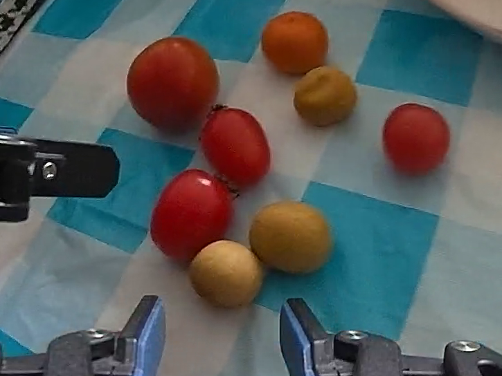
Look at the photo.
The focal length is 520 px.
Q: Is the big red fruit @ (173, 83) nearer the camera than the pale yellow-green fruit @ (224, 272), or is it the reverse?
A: the pale yellow-green fruit
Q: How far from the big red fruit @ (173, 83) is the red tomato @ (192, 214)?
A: roughly 6.4 cm
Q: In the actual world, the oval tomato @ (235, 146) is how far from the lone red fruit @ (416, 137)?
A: roughly 7.2 cm
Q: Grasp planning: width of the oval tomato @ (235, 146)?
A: roughly 2.6 cm
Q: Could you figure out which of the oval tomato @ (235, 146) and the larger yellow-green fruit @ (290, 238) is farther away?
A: the oval tomato
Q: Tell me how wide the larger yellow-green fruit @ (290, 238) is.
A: roughly 3.0 cm
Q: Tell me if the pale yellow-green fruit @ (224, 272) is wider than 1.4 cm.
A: yes
